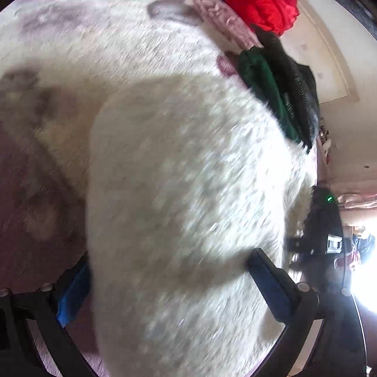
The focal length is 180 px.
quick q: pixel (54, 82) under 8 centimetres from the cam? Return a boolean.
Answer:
False
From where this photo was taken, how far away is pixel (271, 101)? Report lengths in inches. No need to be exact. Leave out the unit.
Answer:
14
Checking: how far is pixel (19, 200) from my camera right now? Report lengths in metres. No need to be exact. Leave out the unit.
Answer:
0.10
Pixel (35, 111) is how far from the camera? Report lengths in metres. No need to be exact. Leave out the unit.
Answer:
0.11
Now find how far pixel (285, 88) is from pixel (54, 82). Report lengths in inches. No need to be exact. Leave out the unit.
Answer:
18
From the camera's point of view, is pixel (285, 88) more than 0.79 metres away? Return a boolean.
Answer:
False
